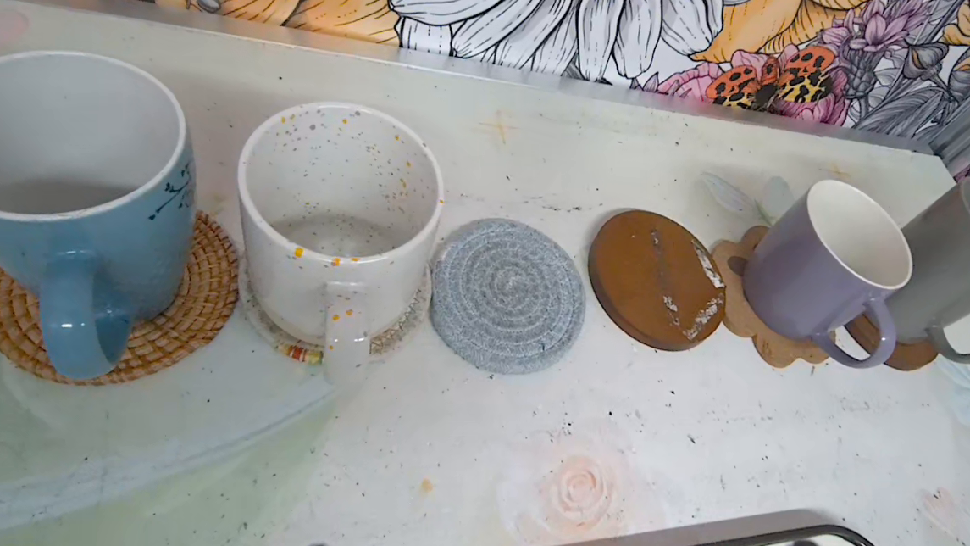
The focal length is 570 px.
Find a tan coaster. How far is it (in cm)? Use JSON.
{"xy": [185, 327], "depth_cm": 29.8}
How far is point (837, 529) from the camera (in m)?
0.357
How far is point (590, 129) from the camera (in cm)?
50.8
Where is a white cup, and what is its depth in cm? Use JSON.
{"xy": [338, 172], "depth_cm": 31.8}
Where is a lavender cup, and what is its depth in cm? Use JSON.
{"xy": [829, 260], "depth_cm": 38.0}
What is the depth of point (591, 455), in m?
0.344
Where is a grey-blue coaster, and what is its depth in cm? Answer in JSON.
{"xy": [507, 285], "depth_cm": 38.2}
